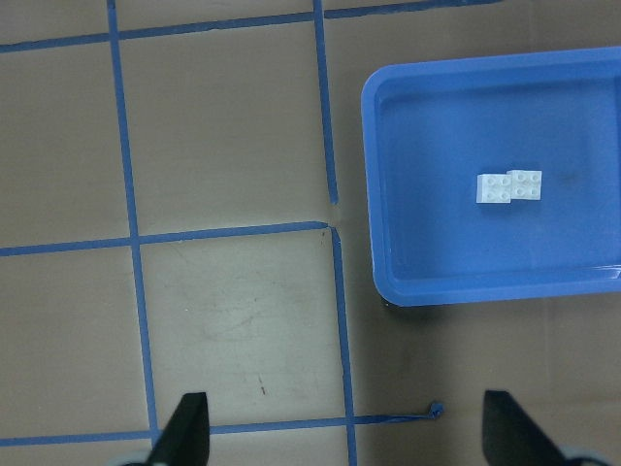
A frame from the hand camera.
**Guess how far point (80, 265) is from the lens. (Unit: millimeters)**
547

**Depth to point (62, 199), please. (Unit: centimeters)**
54.4

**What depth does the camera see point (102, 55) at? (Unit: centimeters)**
53.3

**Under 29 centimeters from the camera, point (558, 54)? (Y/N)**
N

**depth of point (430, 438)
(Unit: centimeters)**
54.3

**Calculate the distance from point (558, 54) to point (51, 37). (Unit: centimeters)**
57.8

